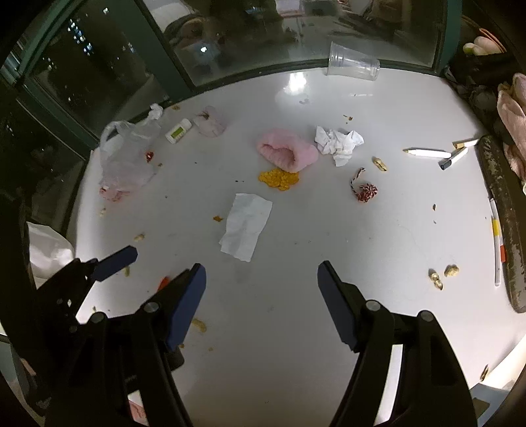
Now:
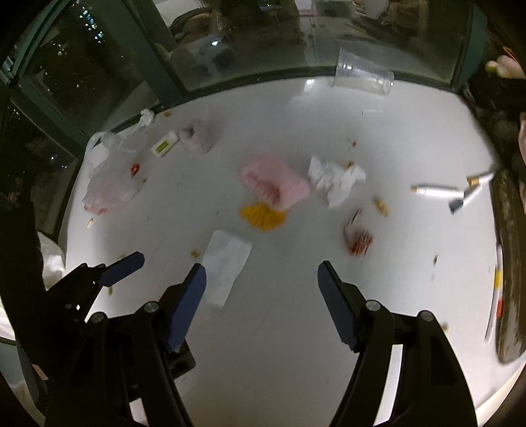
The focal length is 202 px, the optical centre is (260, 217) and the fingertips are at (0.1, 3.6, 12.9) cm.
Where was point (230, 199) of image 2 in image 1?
[248, 168]
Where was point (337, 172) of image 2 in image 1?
[339, 138]
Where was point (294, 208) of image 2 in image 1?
[306, 169]
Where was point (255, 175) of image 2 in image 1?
[270, 145]
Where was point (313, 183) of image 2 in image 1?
[320, 148]
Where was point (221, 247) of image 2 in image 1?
[244, 206]
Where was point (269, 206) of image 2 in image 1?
[284, 169]
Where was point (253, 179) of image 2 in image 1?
[268, 148]
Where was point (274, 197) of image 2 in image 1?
[288, 161]
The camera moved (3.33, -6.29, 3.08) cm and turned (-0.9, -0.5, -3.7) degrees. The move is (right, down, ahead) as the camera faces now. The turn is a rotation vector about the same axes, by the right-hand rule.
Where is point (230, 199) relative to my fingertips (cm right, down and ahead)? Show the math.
Match in image 1: (248, 168)
Lens distortion: small
Corrected for the turn = (248, 168) rotated by (0.9, 0.5, 3.7) degrees = (253, 164)
Shift in y = 164 − 199 = -35 px
Pixels from centre = 164 − 217 = -53 px
Depth = (focal length × move down − pixels from centre × move ahead) / shift = (202 × (-6.29) − (-53) × 3.08) / (-35) = (-1270.58 − (-163.24)) / (-35) = -1107.34 / (-35) = 31.6 cm
Right of the camera = (x − centre x) × depth / focal length = (230 − 260) × 31.6 / 202 = -4.7 cm
Down from the camera = (y − centre y) × depth / focal length = (199 − 217) × 31.6 / 202 = -2.8 cm
From the fingertips = (right, down, depth) − fingertips = (-4.7, -2.8, 31.6) − (0.1, 3.6, 12.9) = (-4.8, -6.4, 18.7) cm
Between the fingers? no
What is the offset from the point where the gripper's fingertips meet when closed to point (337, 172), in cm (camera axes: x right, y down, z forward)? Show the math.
Match in image 1: (339, 138)
Lens distortion: too large to triangulate
Estimated depth ≈ 24.6 cm
Right of the camera ≈ 10.0 cm
Down from the camera ≈ -5.9 cm
From the fingertips = (right, down, depth) − fingertips = (10.0, -5.9, 24.6) − (0.1, 3.6, 12.9) = (9.9, -9.5, 11.7) cm
Between the fingers? no
